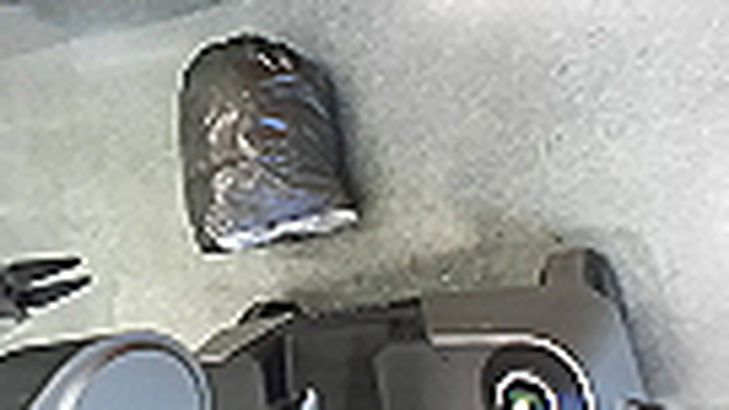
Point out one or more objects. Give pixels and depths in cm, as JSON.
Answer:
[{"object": "bag", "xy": [261, 142], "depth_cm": 70.5}]

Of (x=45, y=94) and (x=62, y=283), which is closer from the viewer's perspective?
(x=62, y=283)

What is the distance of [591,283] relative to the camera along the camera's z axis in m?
0.543

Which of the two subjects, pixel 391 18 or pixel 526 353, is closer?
pixel 526 353

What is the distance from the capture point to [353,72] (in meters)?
0.819

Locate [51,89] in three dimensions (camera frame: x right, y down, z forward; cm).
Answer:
(-84.2, -31.6, 136.6)

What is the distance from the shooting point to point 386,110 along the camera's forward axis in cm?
79.7

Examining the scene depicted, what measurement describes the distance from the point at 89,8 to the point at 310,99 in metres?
0.800

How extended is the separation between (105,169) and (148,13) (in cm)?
42.8

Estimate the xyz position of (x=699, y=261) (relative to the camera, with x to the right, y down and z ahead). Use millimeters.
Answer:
(421, 72, 587)

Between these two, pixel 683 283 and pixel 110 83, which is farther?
pixel 110 83

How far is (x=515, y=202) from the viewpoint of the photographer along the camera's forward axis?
0.703 meters

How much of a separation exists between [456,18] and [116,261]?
1.086m

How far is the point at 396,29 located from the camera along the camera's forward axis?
0.761 metres

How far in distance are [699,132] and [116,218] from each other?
1277 millimetres

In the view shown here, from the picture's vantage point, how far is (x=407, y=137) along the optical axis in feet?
2.571

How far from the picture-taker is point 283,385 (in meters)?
0.691

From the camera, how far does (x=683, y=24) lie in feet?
1.826
